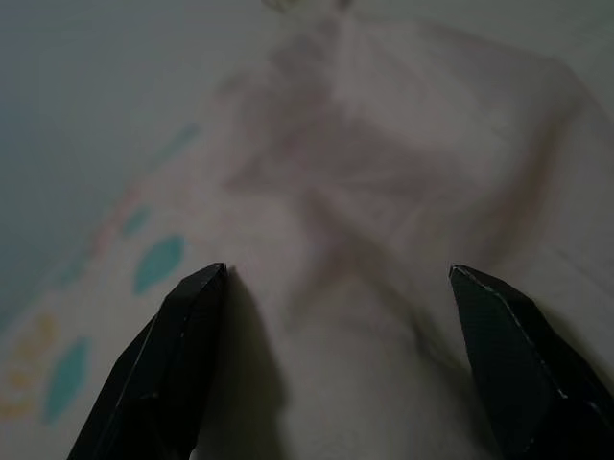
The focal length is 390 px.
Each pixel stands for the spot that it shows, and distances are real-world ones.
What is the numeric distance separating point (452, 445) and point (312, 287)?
0.155ft

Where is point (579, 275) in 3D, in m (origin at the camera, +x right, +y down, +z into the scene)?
(0.076, 0.013, 0.109)

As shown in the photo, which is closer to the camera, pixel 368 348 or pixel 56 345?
pixel 368 348

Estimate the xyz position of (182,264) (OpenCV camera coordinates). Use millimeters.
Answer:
(-41, 12, 132)

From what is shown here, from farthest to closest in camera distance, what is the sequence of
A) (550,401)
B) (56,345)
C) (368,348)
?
(56,345)
(368,348)
(550,401)

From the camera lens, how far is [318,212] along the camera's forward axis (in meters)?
0.13

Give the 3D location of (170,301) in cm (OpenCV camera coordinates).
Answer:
(-2.9, 1.6, 8.5)

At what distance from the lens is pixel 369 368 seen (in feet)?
0.29

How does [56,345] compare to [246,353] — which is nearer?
[246,353]

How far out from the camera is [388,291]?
0.10 m

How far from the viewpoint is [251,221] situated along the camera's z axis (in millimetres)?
133

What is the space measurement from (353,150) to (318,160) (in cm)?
1.5

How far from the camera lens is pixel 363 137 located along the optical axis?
0.554 ft

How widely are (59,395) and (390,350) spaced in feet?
0.34

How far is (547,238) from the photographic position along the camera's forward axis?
0.12 meters

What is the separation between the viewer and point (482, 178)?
0.430 ft

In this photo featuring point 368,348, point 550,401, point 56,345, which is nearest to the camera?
point 550,401

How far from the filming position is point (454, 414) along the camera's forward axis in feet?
0.28

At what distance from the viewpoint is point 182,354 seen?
76 mm

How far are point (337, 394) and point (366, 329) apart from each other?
1.7 centimetres

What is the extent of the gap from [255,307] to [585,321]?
8.7cm

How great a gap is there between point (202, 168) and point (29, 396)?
0.331ft

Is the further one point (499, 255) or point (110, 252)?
point (110, 252)
